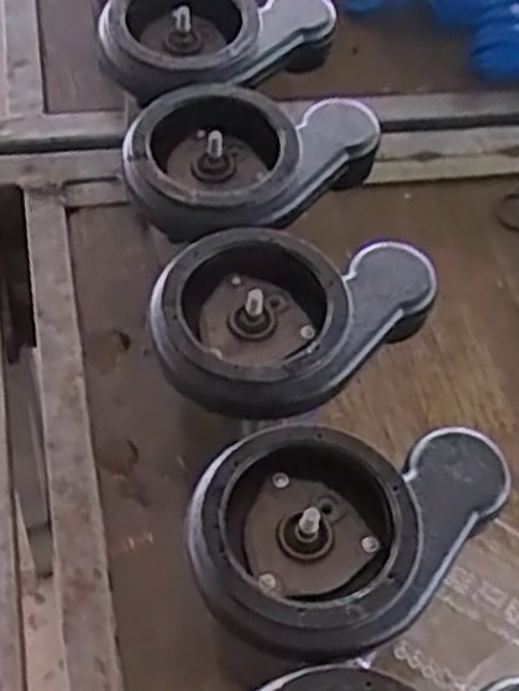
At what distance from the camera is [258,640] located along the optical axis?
418mm

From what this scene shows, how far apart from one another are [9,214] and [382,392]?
385 mm

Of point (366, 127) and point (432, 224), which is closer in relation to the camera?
point (366, 127)

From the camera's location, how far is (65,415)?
685 mm

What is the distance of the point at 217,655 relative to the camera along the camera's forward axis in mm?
554

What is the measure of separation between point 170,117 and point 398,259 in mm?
191

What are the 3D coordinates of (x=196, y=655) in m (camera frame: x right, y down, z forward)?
(-0.041, 0.202, 0.561)

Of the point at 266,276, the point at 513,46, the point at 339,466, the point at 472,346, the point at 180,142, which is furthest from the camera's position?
the point at 513,46

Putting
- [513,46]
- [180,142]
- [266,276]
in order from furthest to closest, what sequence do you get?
1. [513,46]
2. [180,142]
3. [266,276]

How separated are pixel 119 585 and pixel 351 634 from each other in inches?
9.86

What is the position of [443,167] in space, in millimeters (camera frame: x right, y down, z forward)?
(177, -171, 884)

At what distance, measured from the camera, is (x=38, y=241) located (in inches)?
30.90

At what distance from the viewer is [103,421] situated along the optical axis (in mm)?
695

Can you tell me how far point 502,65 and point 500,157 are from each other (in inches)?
4.63

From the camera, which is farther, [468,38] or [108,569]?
[468,38]

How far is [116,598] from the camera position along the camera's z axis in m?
0.610

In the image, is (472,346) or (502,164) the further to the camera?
(502,164)

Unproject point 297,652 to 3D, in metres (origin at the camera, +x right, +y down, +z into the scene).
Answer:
(0.018, 0.146, 0.411)

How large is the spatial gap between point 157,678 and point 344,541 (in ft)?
0.631

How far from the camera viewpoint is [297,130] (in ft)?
2.009

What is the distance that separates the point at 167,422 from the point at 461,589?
242mm

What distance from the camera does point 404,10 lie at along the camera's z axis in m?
1.002

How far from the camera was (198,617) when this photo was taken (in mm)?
579
